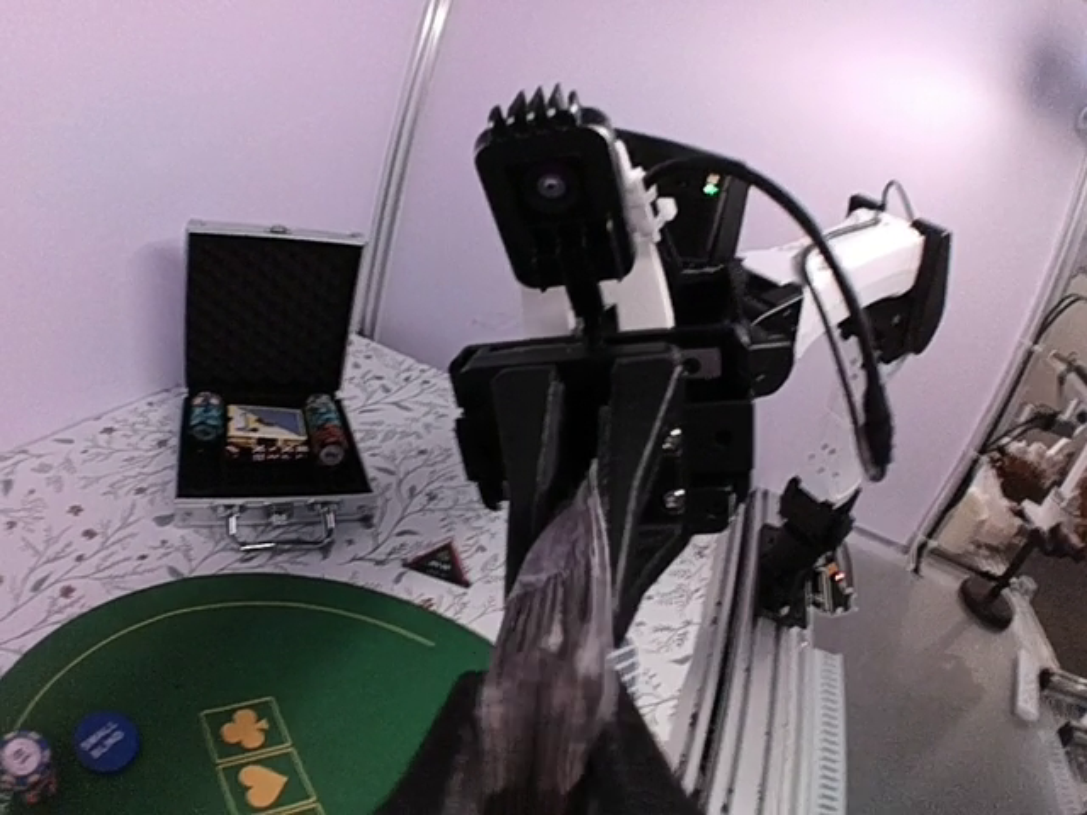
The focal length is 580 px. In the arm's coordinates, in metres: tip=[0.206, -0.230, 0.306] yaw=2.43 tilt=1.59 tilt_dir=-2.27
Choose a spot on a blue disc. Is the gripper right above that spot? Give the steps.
Blue disc: at (107, 739)
Spot straight below the gripper: below the picture
Offset right in the picture ~ -0.212 m
Offset up in the picture ~ 0.081 m
Picture right, in the arm's axes = (cos(yaw), sin(yaw)) = (cos(2.43), sin(2.43)) = (-0.757, 0.653)
Picture up, in the arm's axes = (-sin(yaw), cos(yaw)) = (-0.653, -0.757)
Move = offset right * picture right + offset up * picture up = -0.212 * (-0.757, 0.653) + 0.081 * (-0.653, -0.757) = (0.108, -0.200) m
Target = tip + move = (0.206, -0.230) + (0.108, -0.200) = (0.314, -0.430) m
Distance to move = sqrt(0.108**2 + (-0.200)**2) = 0.227 m
Lined up (within 0.02 m)? 0.227 >= 0.02, so no
